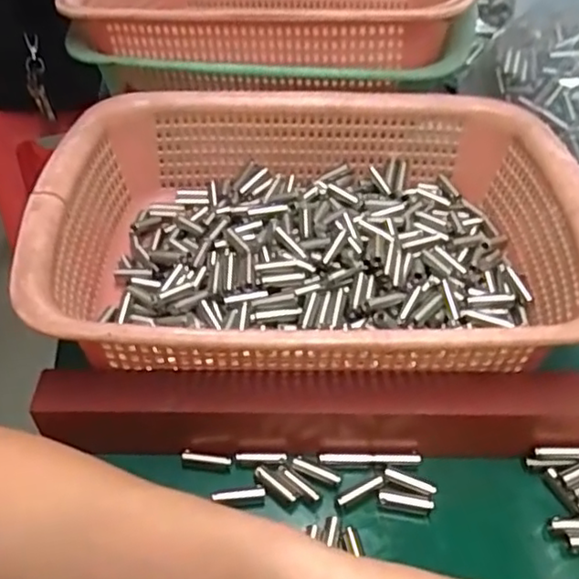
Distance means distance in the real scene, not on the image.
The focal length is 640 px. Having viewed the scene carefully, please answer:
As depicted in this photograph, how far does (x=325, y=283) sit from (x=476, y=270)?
0.306ft

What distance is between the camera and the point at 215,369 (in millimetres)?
310

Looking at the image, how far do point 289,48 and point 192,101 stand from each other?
0.077 m

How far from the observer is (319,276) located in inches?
14.41

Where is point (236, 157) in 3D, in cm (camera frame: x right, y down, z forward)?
(-3.6, -9.0, 44.4)

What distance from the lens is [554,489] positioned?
0.301 m

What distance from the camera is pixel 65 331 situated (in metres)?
0.275

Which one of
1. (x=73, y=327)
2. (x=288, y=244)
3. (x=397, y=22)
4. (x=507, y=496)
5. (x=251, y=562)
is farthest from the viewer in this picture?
(x=397, y=22)

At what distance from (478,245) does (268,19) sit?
19.7cm

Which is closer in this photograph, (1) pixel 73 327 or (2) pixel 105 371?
(1) pixel 73 327

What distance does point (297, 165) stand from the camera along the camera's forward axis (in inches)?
17.85

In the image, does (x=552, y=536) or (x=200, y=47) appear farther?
(x=200, y=47)

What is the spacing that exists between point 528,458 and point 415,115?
9.19 inches

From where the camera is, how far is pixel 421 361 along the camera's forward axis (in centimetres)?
31.1

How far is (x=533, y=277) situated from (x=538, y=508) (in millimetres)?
136

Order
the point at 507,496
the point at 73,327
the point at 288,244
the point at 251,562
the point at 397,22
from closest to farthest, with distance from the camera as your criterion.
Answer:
the point at 251,562 → the point at 73,327 → the point at 507,496 → the point at 288,244 → the point at 397,22

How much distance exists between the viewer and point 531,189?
15.58 inches

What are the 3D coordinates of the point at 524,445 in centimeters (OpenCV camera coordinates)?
(11.5, 7.6, 31.6)

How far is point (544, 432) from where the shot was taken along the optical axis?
31.3 centimetres

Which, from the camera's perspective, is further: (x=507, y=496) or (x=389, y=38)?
(x=389, y=38)

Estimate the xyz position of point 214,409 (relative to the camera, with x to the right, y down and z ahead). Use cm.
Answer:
(-3.5, 5.6, 29.6)

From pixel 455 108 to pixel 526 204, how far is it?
0.081 m

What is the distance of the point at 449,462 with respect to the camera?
31.8cm
